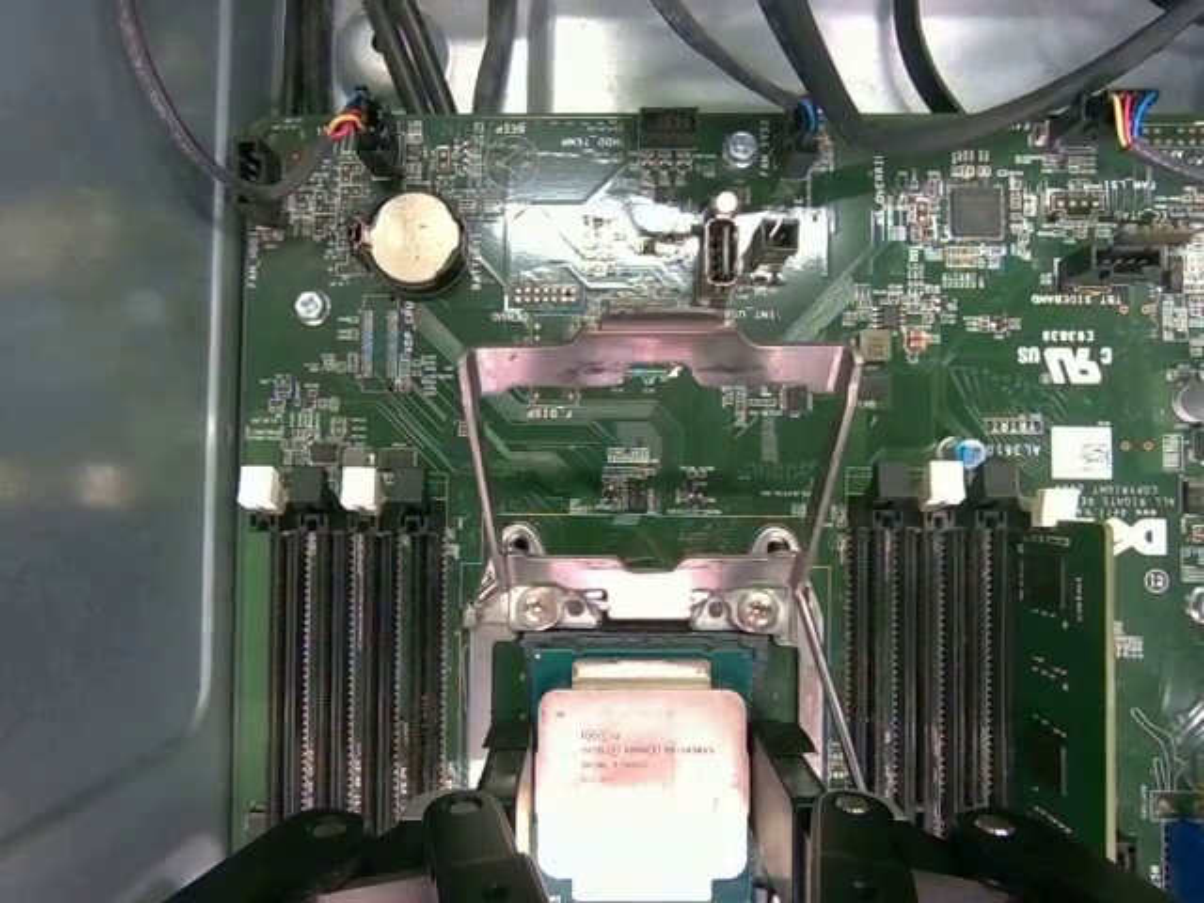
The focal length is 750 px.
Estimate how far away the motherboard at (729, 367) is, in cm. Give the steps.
Physical size ≈ 13.8 cm
Opposite edges: (717, 756), (737, 113)
Size in pixels = √((737 − 717)² + (756 − 113)²) = 643 px
Depth = focal length × physical size ÷ size in pixels = 750 × 13.8 ÷ 643 = 16.1 cm
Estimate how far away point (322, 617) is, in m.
0.161
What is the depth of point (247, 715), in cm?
16.2
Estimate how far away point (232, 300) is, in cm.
16.4
